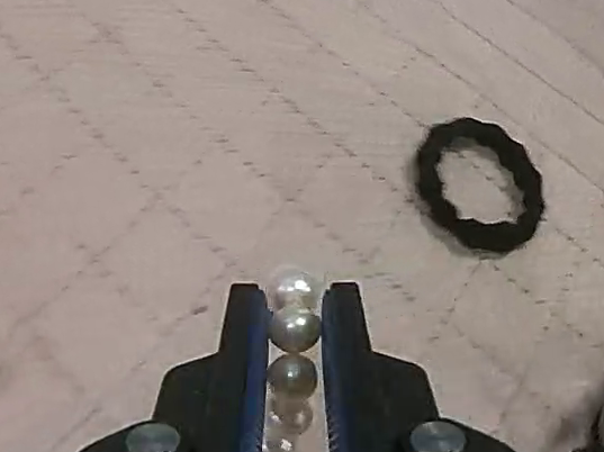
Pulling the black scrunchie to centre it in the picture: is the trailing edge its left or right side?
Right

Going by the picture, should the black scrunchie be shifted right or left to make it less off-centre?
Left

